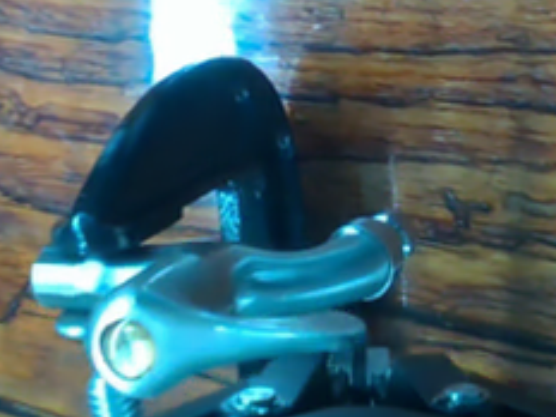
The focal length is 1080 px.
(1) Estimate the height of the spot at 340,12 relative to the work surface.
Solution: It's 0.0 centimeters up.
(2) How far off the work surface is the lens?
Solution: It's 38.0 centimeters up.
